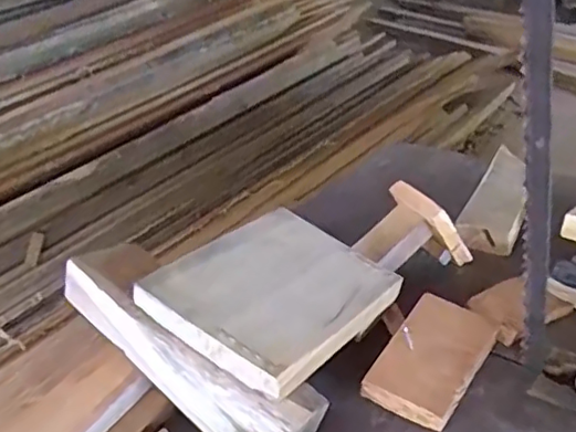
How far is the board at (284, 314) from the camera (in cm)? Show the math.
Edges: (133, 298), (402, 279)
Physical span ≈ 22.0 cm
Span in the image = √((402 - 133)² + (298 - 279)²) = 270 px
Focal length ≈ 640 px
Depth = focal length × physical span / span in the image = 640 × 22.0 / 270 = 52.1 cm
